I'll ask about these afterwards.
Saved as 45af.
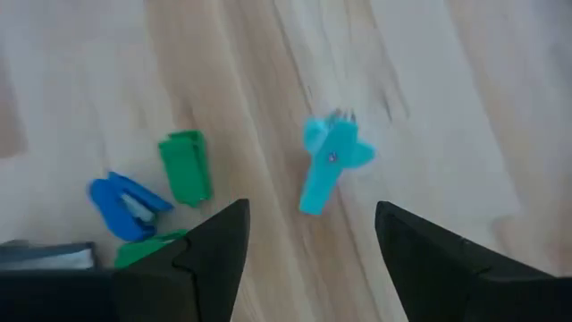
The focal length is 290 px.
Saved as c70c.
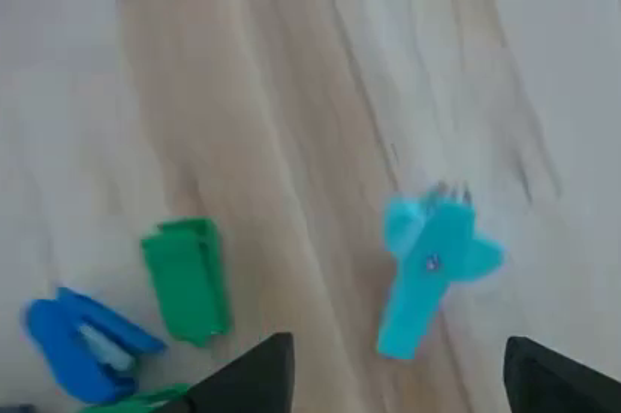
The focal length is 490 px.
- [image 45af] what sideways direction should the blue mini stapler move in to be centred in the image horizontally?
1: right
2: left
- 1
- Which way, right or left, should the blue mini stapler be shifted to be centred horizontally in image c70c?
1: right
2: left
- 1
